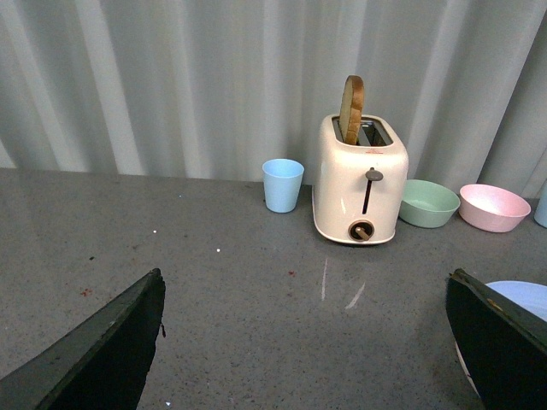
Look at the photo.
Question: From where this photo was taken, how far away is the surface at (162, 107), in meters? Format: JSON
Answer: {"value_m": 0.700}

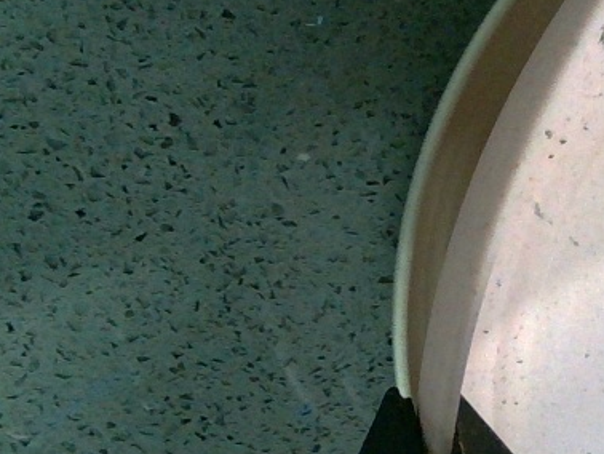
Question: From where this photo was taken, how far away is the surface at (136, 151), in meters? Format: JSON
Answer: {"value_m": 0.148}

